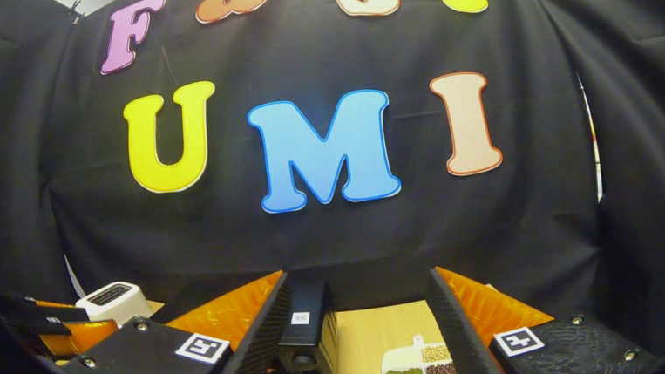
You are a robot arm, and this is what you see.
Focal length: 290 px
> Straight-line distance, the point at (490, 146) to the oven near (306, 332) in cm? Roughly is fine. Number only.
66
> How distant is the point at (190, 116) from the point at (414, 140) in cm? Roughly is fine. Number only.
59
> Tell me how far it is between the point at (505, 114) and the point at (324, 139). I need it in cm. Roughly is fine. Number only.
51
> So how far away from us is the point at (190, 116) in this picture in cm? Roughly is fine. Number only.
65
